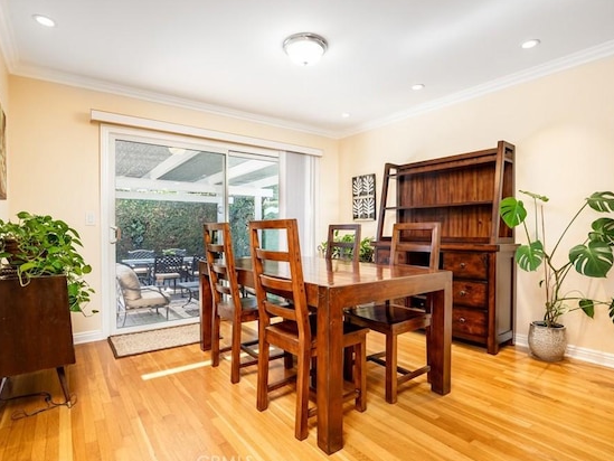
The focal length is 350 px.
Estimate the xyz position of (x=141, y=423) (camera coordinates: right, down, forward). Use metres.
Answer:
(-0.86, 1.00, 1.87)

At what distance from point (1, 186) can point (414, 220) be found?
3.53 metres

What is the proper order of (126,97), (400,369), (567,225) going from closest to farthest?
(400,369)
(567,225)
(126,97)

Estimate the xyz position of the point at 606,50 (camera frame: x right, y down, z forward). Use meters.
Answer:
(2.22, -1.33, 2.56)

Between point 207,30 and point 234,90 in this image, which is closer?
point 207,30

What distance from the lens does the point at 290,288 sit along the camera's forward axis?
5.68 ft

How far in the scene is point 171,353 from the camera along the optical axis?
294cm

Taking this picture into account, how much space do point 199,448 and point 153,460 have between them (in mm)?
192

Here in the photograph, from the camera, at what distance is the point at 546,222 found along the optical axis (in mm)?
2902

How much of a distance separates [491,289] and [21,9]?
3787 millimetres

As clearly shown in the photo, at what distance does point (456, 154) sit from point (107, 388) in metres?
3.48

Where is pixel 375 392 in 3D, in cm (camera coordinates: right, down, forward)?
(42, 100, 217)

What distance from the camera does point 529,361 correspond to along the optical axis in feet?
8.67

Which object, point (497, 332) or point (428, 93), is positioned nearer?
point (497, 332)

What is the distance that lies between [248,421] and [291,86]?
9.36 ft

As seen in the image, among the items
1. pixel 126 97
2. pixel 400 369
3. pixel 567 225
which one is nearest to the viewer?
pixel 400 369

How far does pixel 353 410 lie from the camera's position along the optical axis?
6.41ft

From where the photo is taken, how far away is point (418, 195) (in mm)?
3877

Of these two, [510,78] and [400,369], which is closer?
[400,369]

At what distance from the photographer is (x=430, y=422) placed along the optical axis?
182 cm

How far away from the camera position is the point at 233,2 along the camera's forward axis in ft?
7.12

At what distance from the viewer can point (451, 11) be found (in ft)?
7.24

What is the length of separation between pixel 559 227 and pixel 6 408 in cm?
396
